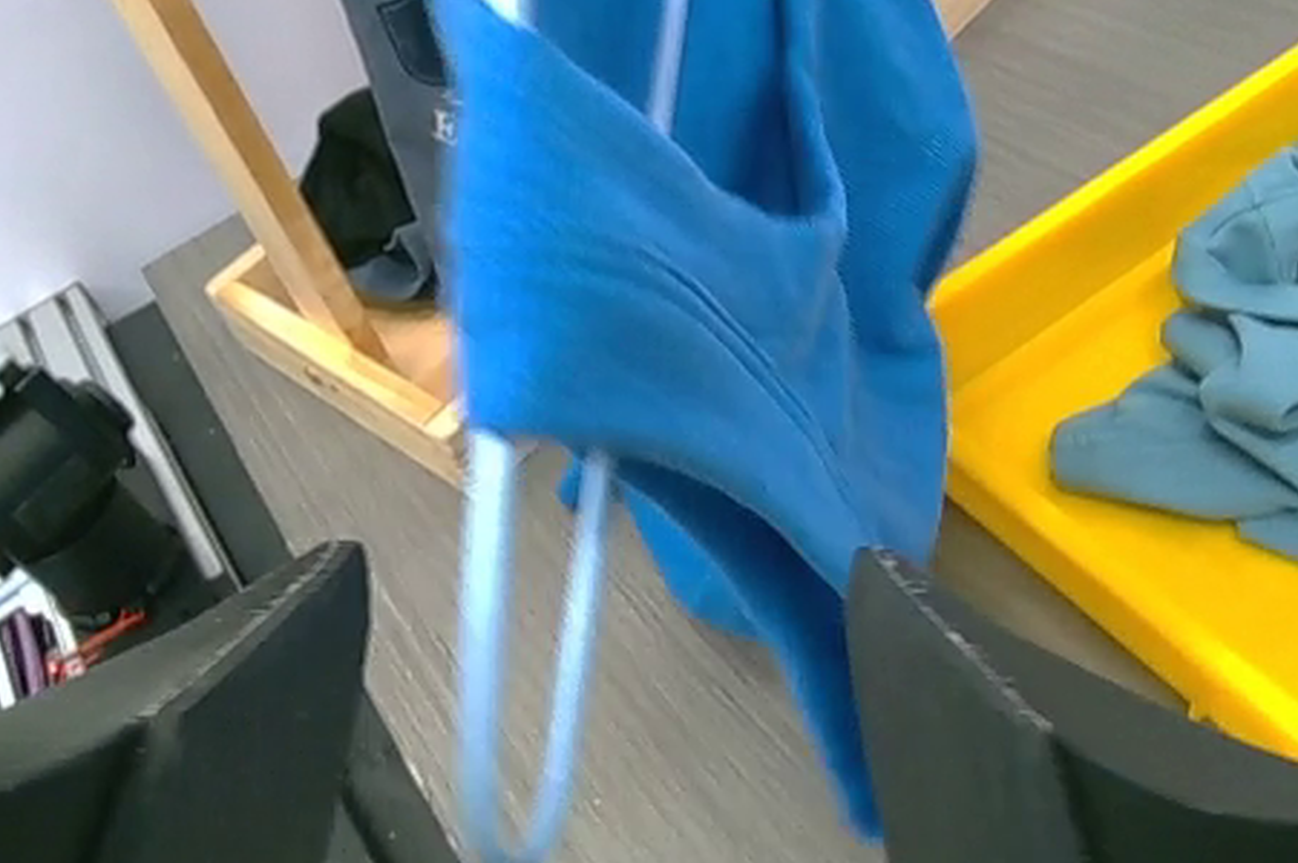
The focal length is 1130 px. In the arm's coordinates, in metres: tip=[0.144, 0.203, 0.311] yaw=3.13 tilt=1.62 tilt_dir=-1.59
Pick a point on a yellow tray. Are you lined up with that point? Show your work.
Yellow tray: pixel (1293, 657)
Spot straight below the gripper: (602, 568)
Gap right in the image ≈ 0.181 m
Gap up in the image ≈ 0.136 m, after correcting for the viewing angle (in raw pixels, the point is below the landing spot)
Image right, in the arm's axes = (cos(yaw), sin(yaw)) = (cos(3.13), sin(3.13)) = (-1.000, 0.012)
Image up, in the arm's axes = (-sin(yaw), cos(yaw)) = (-0.012, -1.000)
Move = gap right · image right + gap up · image up = 0.181 · (-1.000, 0.012) + 0.136 · (-0.012, -1.000) = (-0.183, -0.134) m
Target = tip + move = (0.144, 0.203) + (-0.183, -0.134) = (-0.039, 0.069) m
Length of the move = √((-0.183)² + (-0.134)²) = 0.227 m
Lined up (within 0.02 m)? 0.227 ≥ 0.02, so no
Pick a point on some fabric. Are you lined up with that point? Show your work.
Fabric: pixel (692, 303)
Spot straight below the gripper: (602, 568)
Gap right in the image ≈ 0.018 m
Gap up in the image ≈ 0.025 m
Image right, in the arm's axes = (cos(yaw), sin(yaw)) = (cos(3.13), sin(3.13)) = (-1.000, 0.012)
Image up, in the arm's axes = (-sin(yaw), cos(yaw)) = (-0.012, -1.000)
Move = gap right · image right + gap up · image up = 0.018 · (-1.000, 0.012) + 0.025 · (-0.012, -1.000) = (-0.018, -0.025) m
Target = tip + move = (0.144, 0.203) + (-0.018, -0.025) = (0.126, 0.178) m
Length of the move = √((-0.018)² + (-0.025)²) = 0.031 m
Lined up (within 0.02 m)? 0.031 ≥ 0.02, so no
